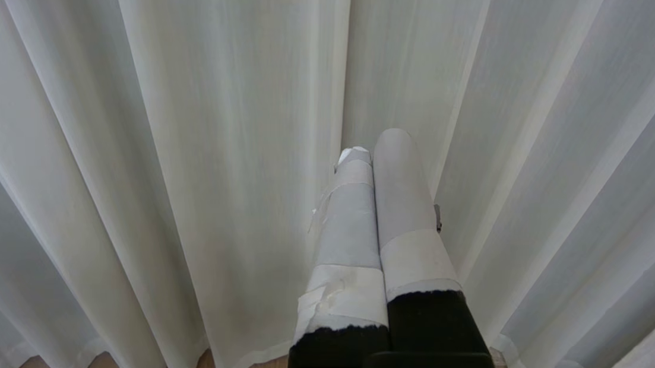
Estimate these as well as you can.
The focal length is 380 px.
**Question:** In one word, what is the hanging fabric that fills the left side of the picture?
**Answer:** Curtain

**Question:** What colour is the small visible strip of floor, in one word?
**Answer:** Brown

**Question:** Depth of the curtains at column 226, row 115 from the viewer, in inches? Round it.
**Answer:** 23

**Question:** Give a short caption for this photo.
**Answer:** Wrapped gripper fingers facing pale curtains

